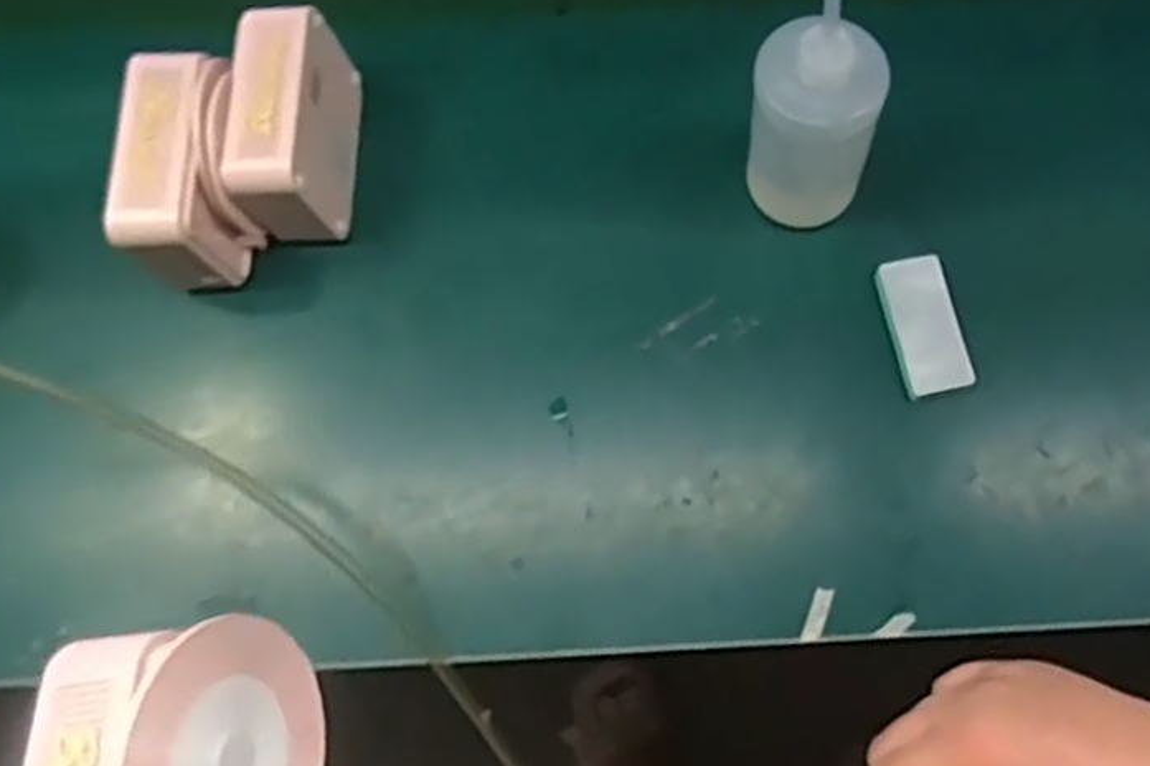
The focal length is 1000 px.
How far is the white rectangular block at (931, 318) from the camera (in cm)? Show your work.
Edges: (902, 259), (943, 392)
Physical size ≈ 9.2 cm
Size in the image = √((943 − 902)² + (392 − 259)²) = 139 px
Distance from the camera = focal length × physical size ÷ size in the image = 1000 × 9.2 ÷ 139 = 66.2 cm
